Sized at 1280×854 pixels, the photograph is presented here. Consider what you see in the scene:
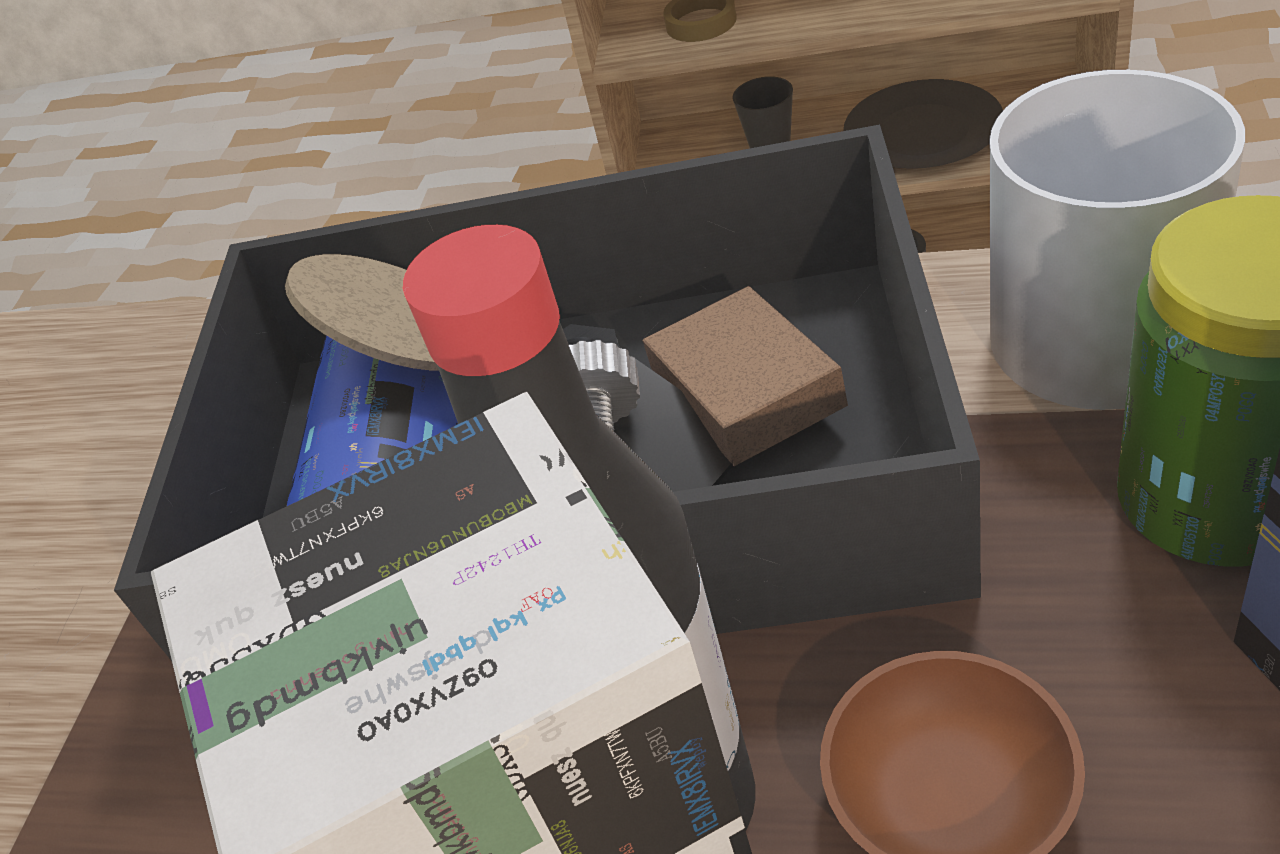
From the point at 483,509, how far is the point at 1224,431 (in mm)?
277

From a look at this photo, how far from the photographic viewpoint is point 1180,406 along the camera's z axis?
399 millimetres

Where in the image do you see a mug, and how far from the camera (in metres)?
[1089,247], 0.455 metres

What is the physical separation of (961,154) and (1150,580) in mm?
1412

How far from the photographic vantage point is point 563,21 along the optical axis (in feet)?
9.357

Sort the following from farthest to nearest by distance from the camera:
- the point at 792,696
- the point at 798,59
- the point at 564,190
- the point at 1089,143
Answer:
the point at 798,59 → the point at 564,190 → the point at 1089,143 → the point at 792,696

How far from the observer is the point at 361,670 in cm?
19.6

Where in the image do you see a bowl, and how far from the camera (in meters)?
[951, 759], 0.411 meters

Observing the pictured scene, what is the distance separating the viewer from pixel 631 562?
200 mm

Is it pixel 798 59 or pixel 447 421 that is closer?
pixel 447 421

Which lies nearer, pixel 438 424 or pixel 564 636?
pixel 564 636

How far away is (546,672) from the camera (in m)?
0.189

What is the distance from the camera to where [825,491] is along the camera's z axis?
0.413 m

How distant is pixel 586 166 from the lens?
7.942 ft

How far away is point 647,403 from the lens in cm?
52.0

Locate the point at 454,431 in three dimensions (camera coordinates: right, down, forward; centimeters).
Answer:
(-3.4, 0.1, 23.0)

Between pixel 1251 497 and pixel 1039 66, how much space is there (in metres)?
1.644

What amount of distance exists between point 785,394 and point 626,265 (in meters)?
0.130

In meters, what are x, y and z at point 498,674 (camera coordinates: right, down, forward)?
(-0.021, 0.038, 0.190)
